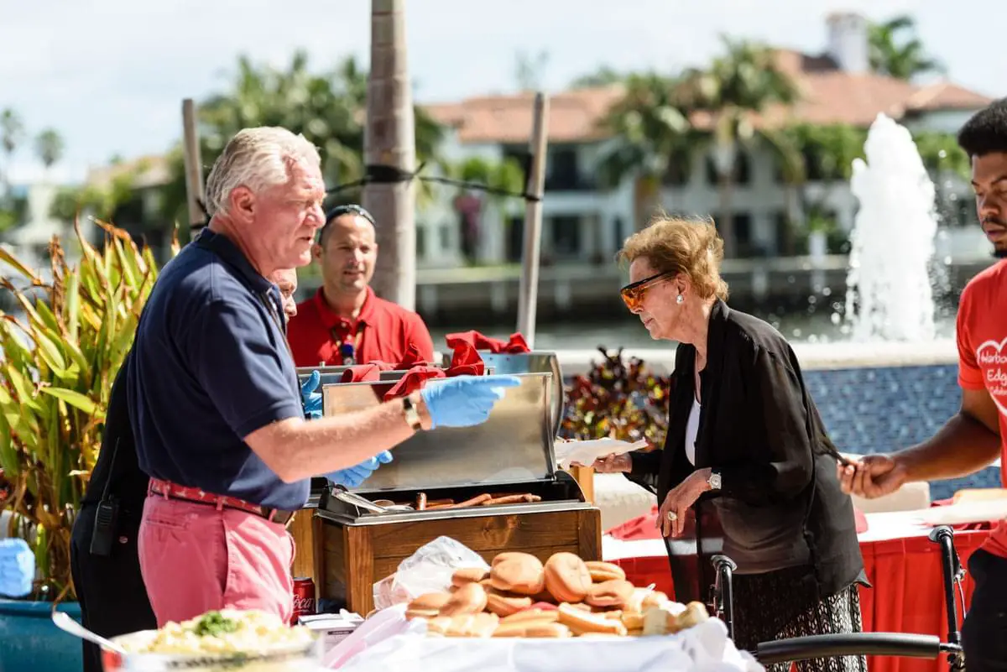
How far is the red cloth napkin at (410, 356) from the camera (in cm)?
871.4
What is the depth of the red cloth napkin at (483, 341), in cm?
872.9
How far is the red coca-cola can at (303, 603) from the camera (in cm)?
722.2
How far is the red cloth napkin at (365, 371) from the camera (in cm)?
783.2
